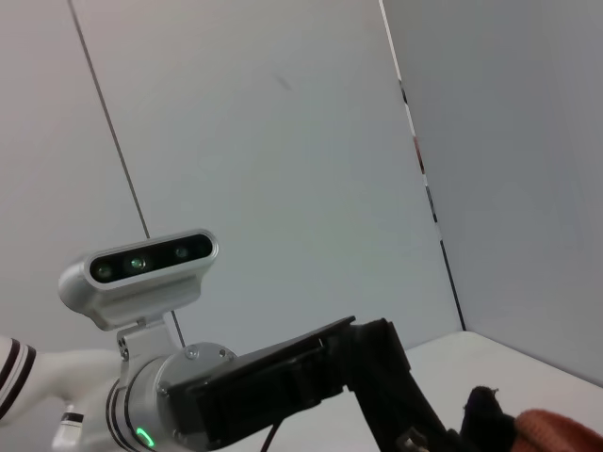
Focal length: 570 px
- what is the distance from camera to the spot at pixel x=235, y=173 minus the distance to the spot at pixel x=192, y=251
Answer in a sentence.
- Subtracting the depth of the spot at pixel x=192, y=251 from that of the spot at pixel x=235, y=173 gives 447 mm.
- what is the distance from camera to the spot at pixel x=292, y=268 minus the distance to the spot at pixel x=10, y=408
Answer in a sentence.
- Subtracting the depth of the spot at pixel x=10, y=408 from that of the spot at pixel x=292, y=268 gives 435 mm.
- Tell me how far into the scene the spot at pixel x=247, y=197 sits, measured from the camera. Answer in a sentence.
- The distance between the lens and the spot at pixel x=247, y=197 is 814 mm.
